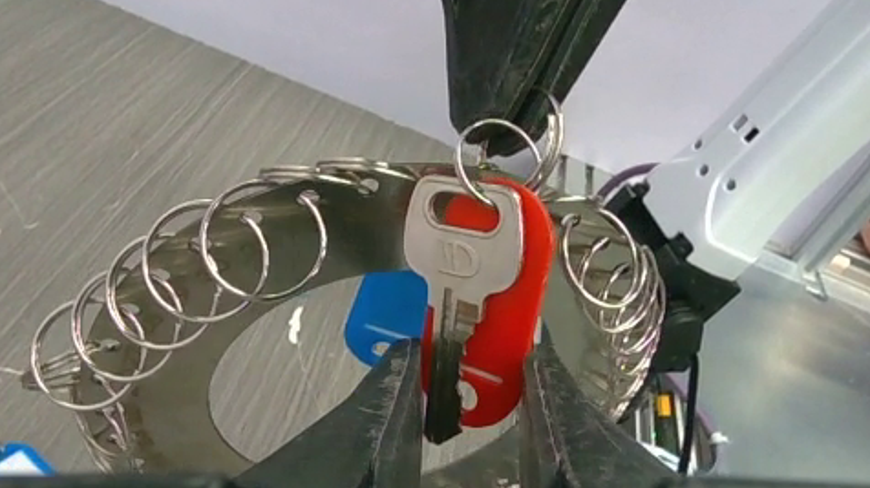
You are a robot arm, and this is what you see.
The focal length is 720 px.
If a wiper moved rightward across the whole photo, which would it pass later, the red tag at column 501, row 340 or the blue tag at column 19, row 454?
the red tag
Would pushing the red tag at column 501, row 340 to the right, as seen from the camera, move it toward the blue tag at column 19, row 454?
no
A robot ignoring depth compares the image sizes of the blue tag at column 19, row 454 and the bare key at column 465, row 264. Would it underestimate or overestimate the true size of the blue tag at column 19, row 454 relative to the bare key at column 465, row 264?
underestimate
In 'the blue-tagged key at column 388, row 313 is ___ the camera than the blue tag at column 19, row 454', which phrase, farther from or closer to, would make the sentence wrong?
farther from
